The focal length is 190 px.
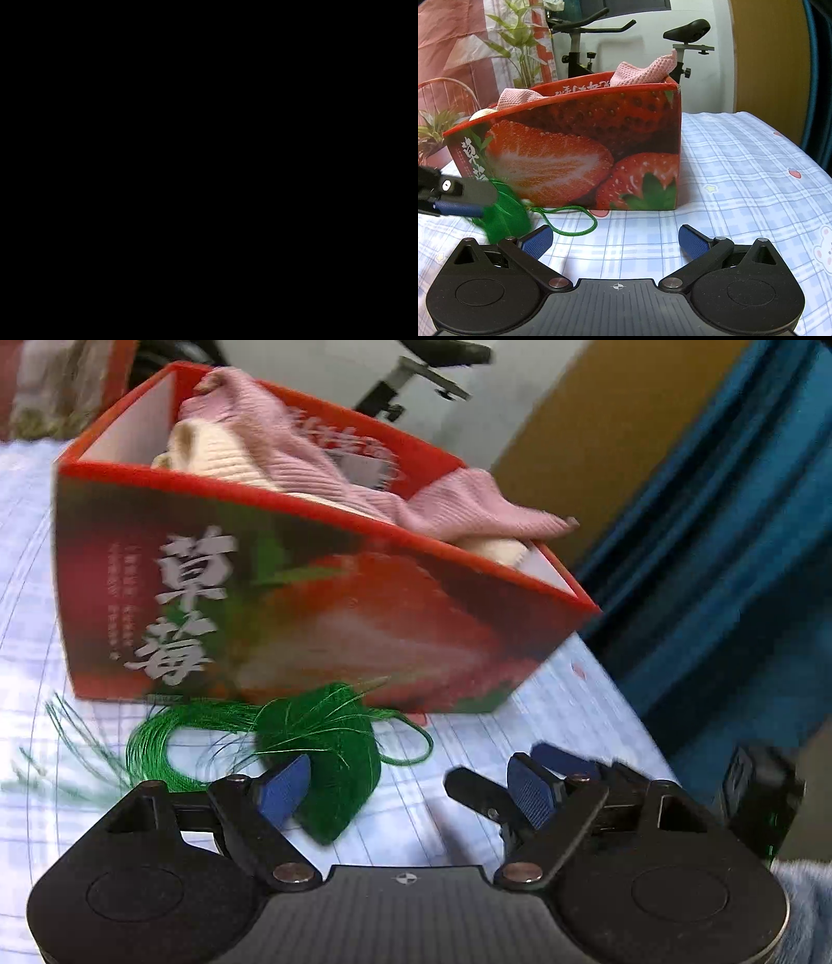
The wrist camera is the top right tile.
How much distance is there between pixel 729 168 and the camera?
24.5 cm

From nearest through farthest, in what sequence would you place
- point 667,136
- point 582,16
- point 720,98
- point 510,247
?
point 510,247 → point 667,136 → point 720,98 → point 582,16

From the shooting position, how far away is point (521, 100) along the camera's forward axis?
0.846 feet

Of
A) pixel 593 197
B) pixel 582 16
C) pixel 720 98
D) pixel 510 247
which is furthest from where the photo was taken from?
pixel 582 16

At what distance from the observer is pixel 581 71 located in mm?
976

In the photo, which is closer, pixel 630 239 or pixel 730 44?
pixel 630 239

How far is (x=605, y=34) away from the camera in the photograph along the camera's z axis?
103.3 cm

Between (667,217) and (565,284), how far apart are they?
0.497ft

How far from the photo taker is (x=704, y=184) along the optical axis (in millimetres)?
224

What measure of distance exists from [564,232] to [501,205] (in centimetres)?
6.9

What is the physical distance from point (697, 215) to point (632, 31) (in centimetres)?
126.8

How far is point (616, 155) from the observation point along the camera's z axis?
0.169m

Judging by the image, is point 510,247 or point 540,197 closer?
point 510,247

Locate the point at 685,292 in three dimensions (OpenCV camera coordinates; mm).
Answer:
(23, 37, 54)

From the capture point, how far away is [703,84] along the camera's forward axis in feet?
3.331

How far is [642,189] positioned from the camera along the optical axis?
0.188 meters

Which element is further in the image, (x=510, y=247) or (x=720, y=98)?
(x=720, y=98)

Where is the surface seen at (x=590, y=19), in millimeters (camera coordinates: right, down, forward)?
(-107, -686, 605)

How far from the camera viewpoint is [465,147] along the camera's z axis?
0.628 feet

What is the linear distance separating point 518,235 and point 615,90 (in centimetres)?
15.3

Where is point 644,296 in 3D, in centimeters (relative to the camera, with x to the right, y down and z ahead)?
(0.9, 3.5, 5.1)

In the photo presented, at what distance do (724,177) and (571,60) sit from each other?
1.083 meters

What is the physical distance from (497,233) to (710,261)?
0.579 ft
